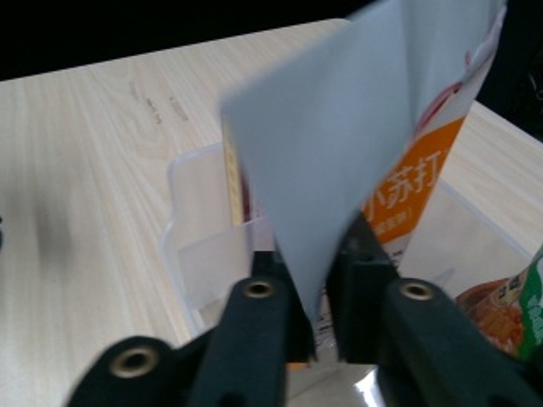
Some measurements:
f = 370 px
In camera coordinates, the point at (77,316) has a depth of 23.8 centimeters.
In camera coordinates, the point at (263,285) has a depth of 7.5 centimeters.
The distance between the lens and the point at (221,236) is 20.6 centimeters.
